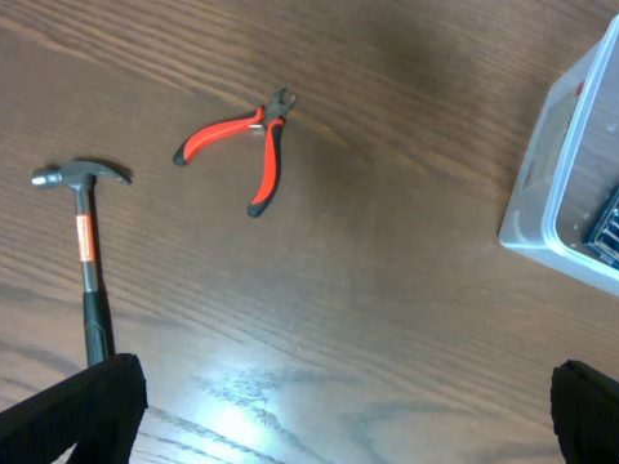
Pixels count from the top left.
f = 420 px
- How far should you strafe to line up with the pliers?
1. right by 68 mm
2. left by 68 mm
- 2.
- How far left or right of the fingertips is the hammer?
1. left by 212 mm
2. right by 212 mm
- 1.
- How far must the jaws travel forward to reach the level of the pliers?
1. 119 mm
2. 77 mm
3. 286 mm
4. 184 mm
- 3.
